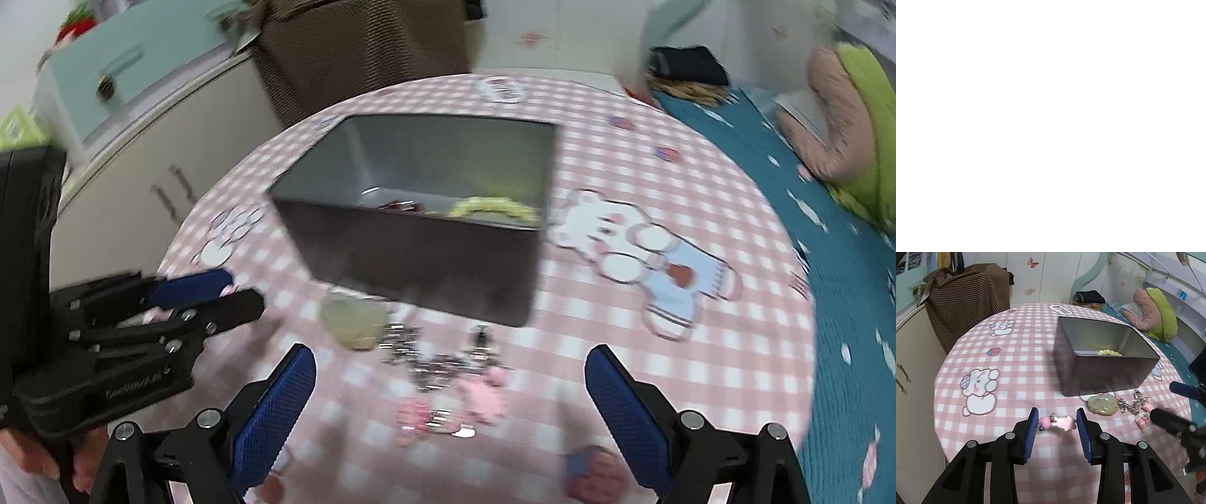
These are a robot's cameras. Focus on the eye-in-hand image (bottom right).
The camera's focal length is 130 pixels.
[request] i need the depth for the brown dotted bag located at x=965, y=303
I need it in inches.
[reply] 20.9in.
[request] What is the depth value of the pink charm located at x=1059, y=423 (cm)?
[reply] The pink charm located at x=1059, y=423 sits about 12.3cm away.
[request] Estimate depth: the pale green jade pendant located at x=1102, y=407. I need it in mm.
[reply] About 152mm from the camera.
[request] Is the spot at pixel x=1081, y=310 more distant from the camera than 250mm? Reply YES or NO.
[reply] YES
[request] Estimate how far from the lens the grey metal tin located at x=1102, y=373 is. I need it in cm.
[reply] It's about 14.5cm away.
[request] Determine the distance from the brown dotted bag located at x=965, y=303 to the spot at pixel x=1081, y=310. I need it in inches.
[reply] Roughly 25.0in in a straight line.
